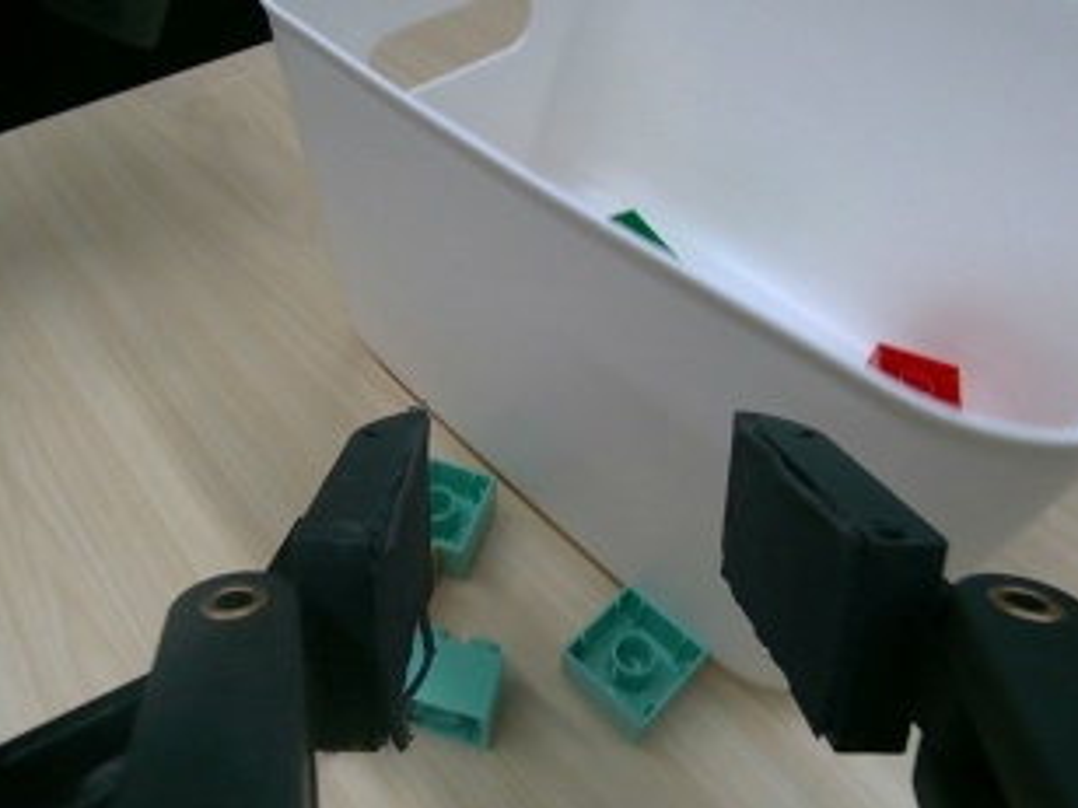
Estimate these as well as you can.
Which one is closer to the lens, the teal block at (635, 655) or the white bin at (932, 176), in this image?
The teal block.

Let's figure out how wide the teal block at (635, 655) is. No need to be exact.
Approx. 3 cm.

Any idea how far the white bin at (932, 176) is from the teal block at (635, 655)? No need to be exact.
Approx. 20 cm.

